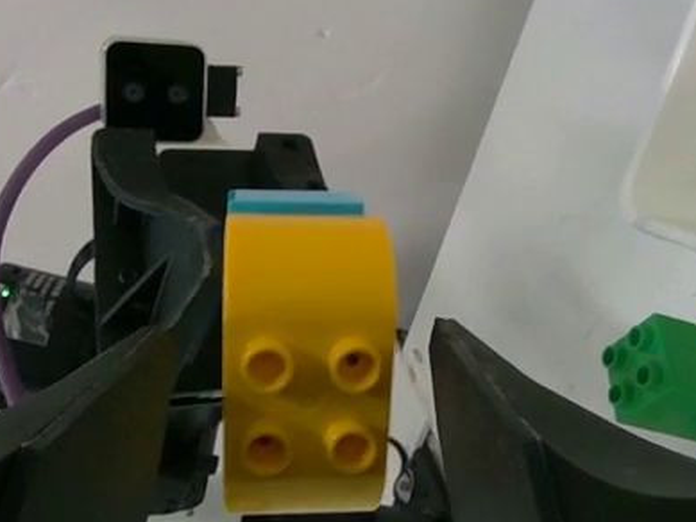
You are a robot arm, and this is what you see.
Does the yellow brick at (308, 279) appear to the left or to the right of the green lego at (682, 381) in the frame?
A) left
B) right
A
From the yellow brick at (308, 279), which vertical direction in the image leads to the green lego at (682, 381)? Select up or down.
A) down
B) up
A
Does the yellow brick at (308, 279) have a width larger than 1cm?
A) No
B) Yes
B
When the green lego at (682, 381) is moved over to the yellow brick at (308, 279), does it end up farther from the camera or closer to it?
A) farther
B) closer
B
